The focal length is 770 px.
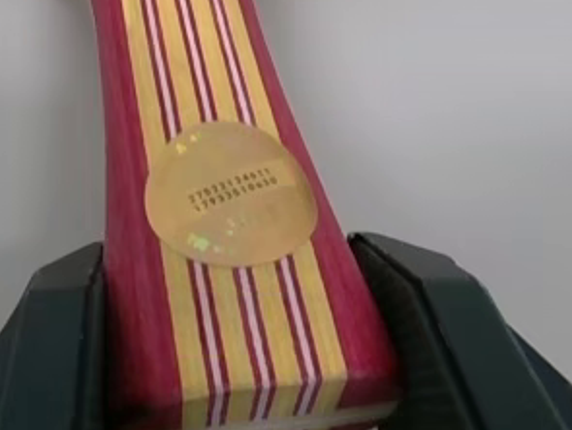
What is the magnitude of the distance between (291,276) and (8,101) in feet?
0.209

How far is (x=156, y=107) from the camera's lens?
0.302ft

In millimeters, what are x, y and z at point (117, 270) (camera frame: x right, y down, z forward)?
(-18, 6, 82)

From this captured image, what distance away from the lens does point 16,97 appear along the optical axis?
119 mm

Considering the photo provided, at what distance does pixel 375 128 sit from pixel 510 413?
0.230ft

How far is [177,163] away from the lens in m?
0.086

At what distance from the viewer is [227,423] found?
0.078 meters

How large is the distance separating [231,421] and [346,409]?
1.2 cm

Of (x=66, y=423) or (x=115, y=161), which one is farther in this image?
(x=115, y=161)

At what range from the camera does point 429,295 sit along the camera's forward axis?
0.253 ft

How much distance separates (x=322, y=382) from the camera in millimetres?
76

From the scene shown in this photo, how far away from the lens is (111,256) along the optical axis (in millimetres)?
84

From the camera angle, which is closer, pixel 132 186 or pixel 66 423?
pixel 66 423

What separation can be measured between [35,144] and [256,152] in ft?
0.146

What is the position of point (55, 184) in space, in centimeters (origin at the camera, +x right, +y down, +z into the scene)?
(-3.5, -0.5, 11.2)

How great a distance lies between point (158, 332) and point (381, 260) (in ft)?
0.083

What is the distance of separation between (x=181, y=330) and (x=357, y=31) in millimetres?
83

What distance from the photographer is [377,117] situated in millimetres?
132

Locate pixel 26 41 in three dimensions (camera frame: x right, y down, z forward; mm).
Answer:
(-44, -30, 125)

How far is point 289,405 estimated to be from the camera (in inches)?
3.06
